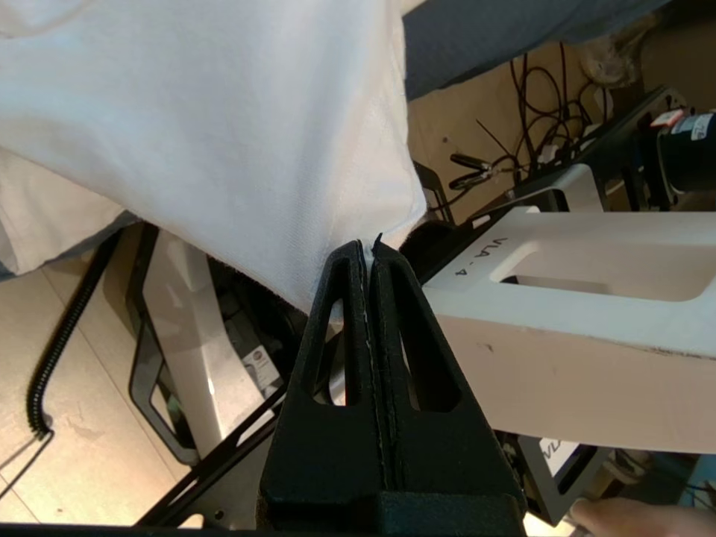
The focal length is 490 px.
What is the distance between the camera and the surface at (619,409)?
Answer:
27.2 cm.
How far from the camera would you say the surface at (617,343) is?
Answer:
25.1 cm.
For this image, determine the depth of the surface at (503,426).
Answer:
35.1 cm.
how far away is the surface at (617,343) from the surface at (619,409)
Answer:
4.6 cm.
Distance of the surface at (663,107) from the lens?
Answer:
56.3 cm.
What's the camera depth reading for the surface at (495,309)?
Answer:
32.0 cm.
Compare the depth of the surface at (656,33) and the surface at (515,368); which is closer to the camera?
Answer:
The surface at (515,368).
